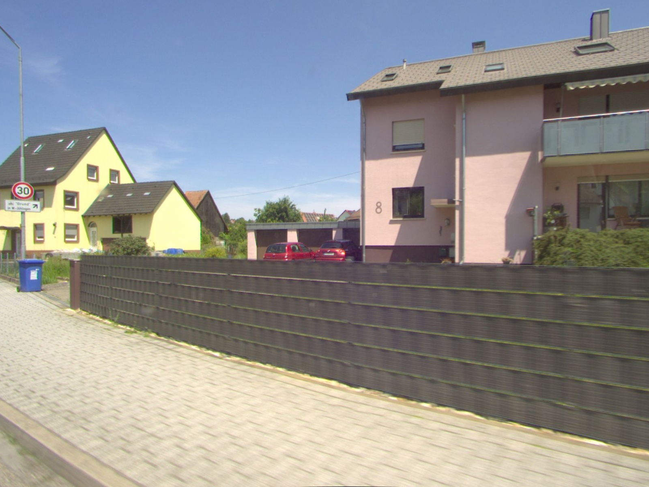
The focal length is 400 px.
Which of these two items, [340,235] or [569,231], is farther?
[340,235]

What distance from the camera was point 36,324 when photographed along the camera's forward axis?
7956mm

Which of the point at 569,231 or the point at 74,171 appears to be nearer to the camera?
the point at 569,231

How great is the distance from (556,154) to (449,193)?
454 cm

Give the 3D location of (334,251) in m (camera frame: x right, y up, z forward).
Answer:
(0.54, -0.35, 19.29)

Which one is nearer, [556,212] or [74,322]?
[74,322]

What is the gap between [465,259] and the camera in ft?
48.3

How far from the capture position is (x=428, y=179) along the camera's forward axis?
1692 cm

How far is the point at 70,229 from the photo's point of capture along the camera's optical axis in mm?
37222

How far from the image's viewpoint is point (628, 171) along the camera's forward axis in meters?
13.6

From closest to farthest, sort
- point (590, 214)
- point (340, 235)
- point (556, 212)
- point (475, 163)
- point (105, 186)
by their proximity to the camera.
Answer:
point (556, 212) → point (475, 163) → point (590, 214) → point (340, 235) → point (105, 186)

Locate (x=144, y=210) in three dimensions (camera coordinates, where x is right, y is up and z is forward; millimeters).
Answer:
(-15532, 2779, 35599)

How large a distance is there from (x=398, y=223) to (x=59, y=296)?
1254 cm

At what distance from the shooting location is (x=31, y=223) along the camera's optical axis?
36.8 meters

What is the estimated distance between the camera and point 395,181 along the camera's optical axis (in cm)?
1751

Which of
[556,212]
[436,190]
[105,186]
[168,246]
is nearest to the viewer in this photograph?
[556,212]

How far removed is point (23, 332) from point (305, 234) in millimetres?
18831

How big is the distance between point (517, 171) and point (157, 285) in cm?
1263

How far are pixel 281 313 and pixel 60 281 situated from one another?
579 inches

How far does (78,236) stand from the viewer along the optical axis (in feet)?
124

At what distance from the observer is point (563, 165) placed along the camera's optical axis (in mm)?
14259

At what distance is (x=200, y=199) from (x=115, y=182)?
23.9 metres

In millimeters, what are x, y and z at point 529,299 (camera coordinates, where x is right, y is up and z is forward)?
(1625, -425, 3056)
